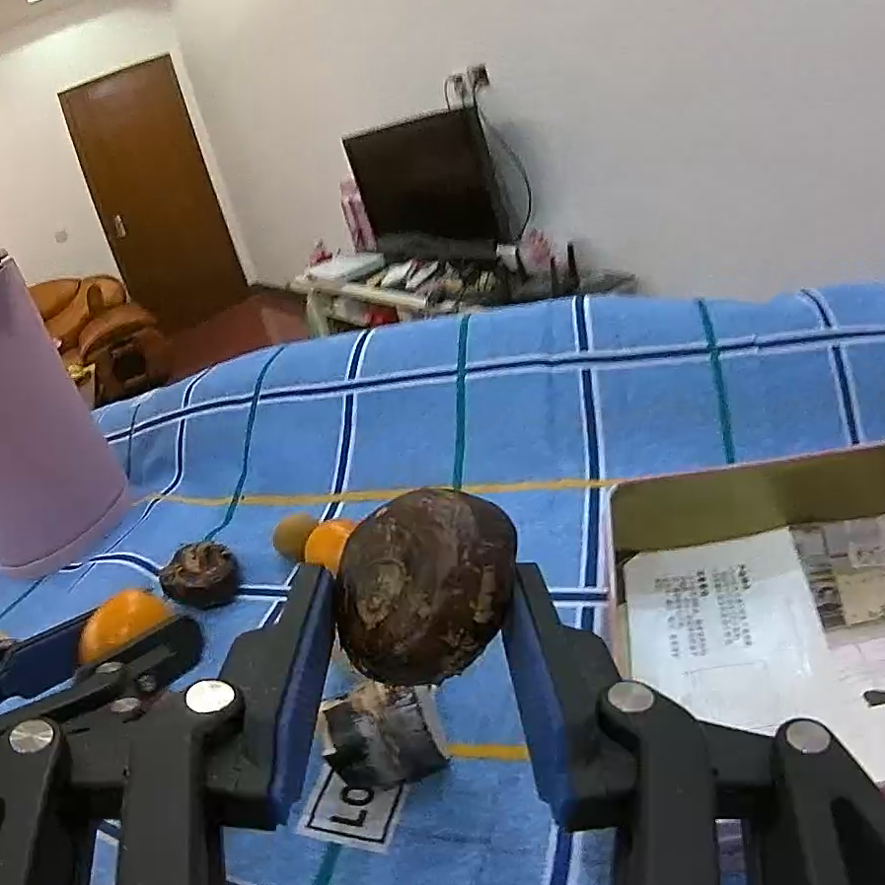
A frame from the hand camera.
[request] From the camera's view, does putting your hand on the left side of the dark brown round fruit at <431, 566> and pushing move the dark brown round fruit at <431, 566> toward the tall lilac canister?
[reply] no
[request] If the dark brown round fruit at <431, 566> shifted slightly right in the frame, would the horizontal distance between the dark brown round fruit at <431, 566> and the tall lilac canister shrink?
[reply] no
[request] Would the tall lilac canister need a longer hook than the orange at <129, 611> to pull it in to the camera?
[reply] yes
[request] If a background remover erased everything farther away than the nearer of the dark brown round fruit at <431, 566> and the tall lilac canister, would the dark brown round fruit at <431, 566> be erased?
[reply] no
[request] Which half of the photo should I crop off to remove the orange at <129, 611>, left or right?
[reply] left
